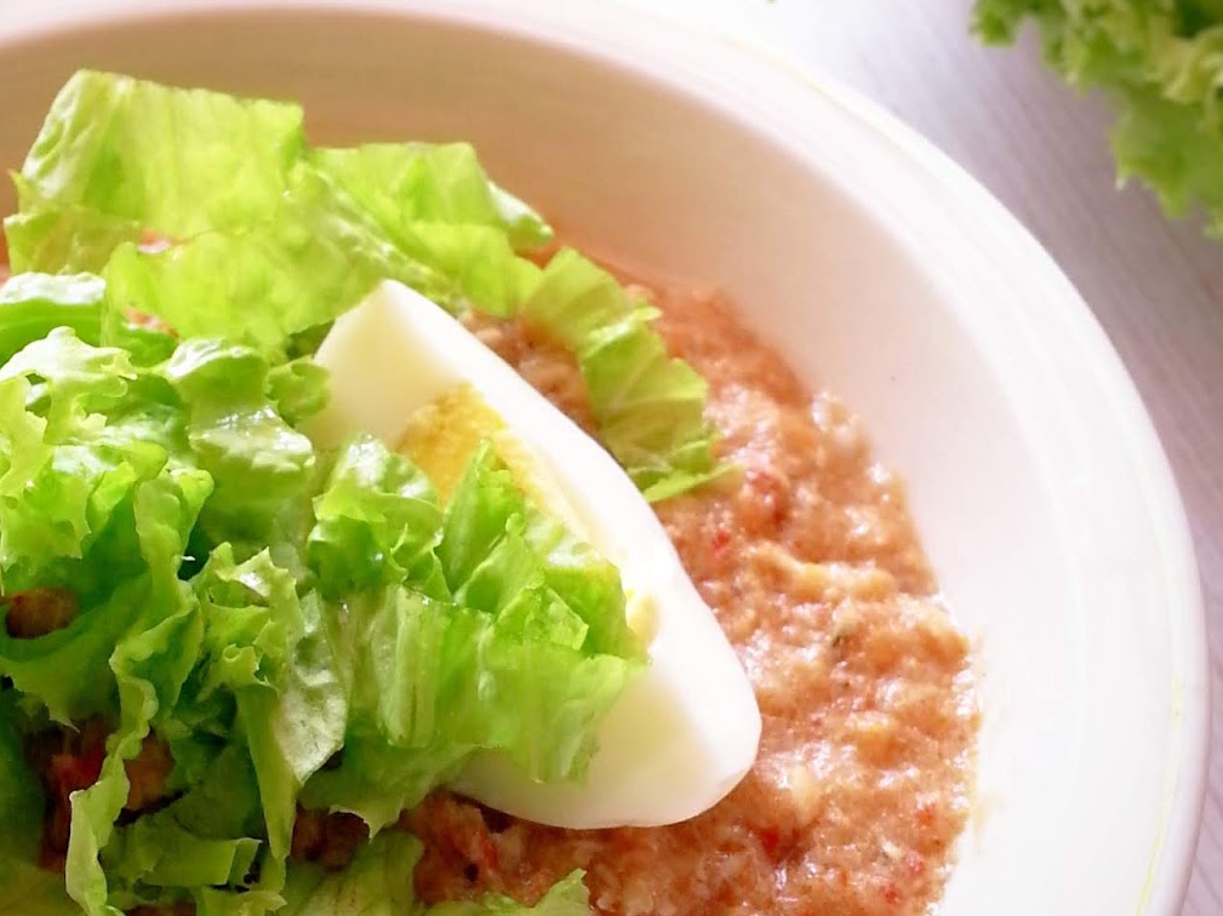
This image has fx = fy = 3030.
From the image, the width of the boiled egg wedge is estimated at 2.8 centimetres.
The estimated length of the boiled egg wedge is 5.2 centimetres.
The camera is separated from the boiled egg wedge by 25.6 centimetres.
